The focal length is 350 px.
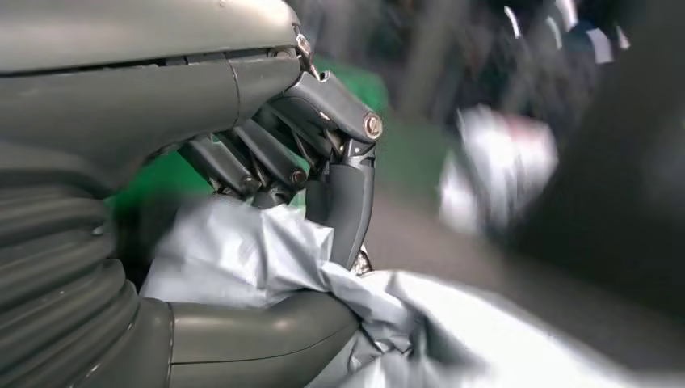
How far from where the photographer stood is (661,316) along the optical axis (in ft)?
0.79

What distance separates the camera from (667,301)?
237 millimetres

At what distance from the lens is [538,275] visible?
0.909 ft

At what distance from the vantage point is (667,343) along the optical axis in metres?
0.24

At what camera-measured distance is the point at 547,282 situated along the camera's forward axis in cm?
27.3

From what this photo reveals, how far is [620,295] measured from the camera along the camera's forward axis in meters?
0.25
